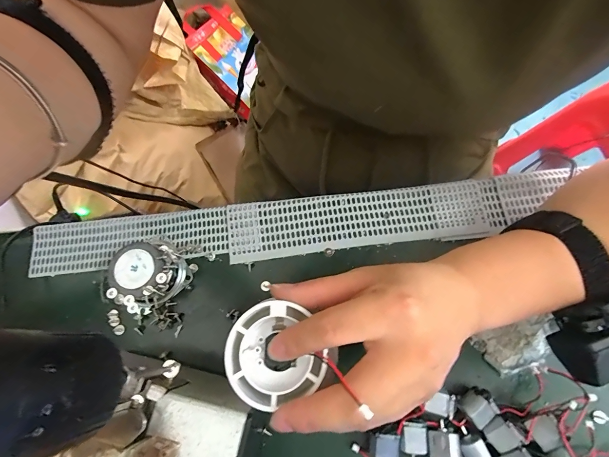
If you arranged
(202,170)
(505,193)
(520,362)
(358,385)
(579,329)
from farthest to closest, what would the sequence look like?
(202,170) → (505,193) → (520,362) → (579,329) → (358,385)

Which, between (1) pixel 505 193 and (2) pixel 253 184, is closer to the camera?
(1) pixel 505 193

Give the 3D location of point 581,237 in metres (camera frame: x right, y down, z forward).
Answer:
(0.174, 0.006, 0.186)

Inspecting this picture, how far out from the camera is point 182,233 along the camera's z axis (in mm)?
269

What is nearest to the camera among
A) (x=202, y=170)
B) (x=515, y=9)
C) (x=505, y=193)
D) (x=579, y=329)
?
(x=515, y=9)

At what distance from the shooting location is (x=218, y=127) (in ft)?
3.203

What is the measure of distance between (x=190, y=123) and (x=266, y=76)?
630 millimetres

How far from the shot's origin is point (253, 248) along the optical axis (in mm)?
262

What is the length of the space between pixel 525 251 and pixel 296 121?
9.84 inches

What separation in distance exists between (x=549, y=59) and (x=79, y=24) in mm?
265

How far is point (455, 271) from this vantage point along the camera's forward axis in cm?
18.1

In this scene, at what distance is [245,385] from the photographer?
15.3 cm

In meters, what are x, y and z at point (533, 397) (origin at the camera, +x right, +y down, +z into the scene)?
(0.165, 0.122, 0.214)

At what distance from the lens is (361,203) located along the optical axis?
0.269 m

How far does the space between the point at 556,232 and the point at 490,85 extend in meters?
0.102

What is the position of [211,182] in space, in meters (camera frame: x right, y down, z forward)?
(-0.289, -0.142, 0.923)

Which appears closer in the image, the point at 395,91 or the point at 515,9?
the point at 515,9

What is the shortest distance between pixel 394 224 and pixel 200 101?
0.815m

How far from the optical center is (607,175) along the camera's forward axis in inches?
8.28

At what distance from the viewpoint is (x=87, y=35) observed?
17.4 cm

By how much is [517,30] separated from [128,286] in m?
0.300

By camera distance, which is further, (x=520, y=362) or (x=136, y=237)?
(x=136, y=237)

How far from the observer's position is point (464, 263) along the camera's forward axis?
18.9 cm
